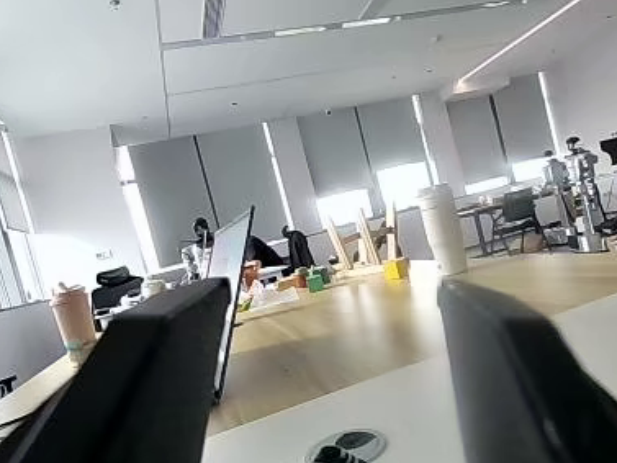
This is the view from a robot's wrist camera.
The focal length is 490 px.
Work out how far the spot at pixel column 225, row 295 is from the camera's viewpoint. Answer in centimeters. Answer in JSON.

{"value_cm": 10.0}

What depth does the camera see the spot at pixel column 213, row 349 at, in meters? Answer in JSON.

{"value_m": 0.093}

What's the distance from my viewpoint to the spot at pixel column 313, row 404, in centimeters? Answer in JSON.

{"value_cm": 42.1}

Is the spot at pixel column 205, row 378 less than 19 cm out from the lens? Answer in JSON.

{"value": true}

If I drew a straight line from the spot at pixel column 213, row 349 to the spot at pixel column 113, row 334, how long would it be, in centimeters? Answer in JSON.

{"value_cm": 2.6}

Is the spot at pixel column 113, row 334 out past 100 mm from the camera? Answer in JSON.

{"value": false}

